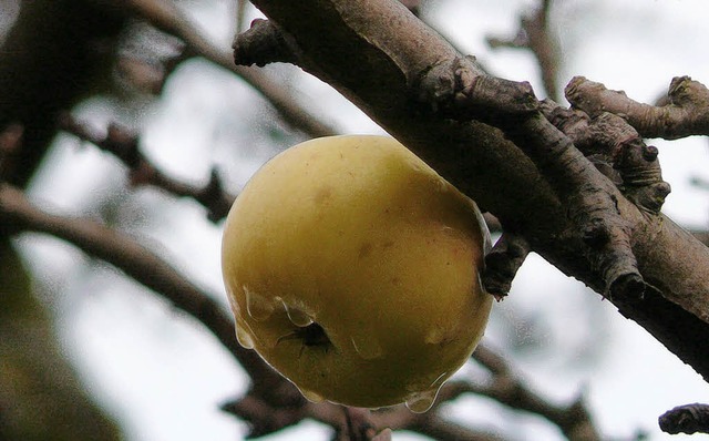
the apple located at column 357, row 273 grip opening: 72mm
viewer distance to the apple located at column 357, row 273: 381mm
